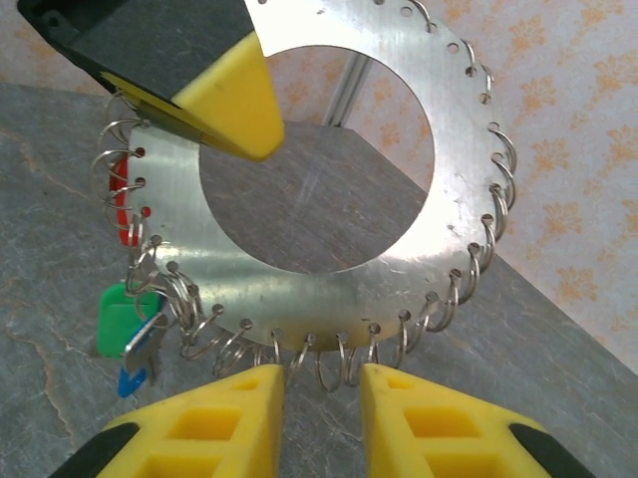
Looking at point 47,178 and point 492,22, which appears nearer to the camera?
point 47,178

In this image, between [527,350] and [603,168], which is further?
[603,168]

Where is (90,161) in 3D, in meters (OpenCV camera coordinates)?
(-0.248, -0.079, 0.412)

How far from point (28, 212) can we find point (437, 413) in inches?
14.76

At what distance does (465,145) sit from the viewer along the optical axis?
13.9cm

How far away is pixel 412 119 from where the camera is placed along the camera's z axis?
74.9 cm

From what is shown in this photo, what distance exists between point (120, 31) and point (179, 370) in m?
0.22

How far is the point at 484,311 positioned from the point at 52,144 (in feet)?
1.72

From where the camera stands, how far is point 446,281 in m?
0.14

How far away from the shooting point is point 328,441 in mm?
267

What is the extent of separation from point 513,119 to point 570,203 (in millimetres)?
156

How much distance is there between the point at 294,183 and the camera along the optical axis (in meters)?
0.55

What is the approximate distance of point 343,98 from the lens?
2.795ft

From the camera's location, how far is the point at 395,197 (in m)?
0.64

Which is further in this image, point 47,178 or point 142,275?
point 47,178

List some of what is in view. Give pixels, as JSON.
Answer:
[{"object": "keyring", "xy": [299, 299]}]

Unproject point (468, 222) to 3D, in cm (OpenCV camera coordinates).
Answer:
(5.1, -0.5, 13.7)

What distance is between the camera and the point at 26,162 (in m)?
0.37
